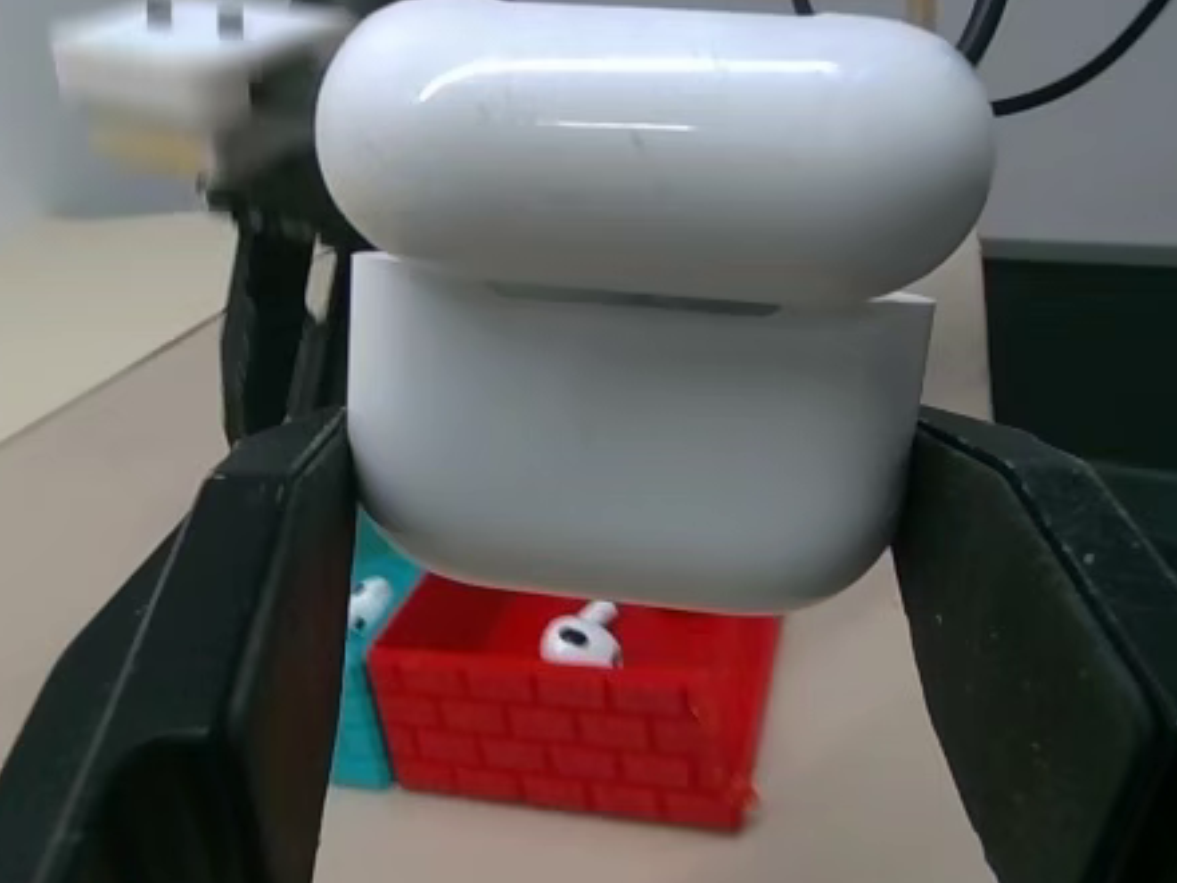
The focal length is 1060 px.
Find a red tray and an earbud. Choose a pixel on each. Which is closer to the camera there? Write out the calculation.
Red tray: pixel (651, 737), depth ≈ 19.2 cm
Earbud: pixel (579, 638), depth ≈ 23.6 cm
Depths: 19.2 < 23.6
Answer: red tray
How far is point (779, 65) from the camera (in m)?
0.07
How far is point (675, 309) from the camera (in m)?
0.09
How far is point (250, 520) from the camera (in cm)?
7.6
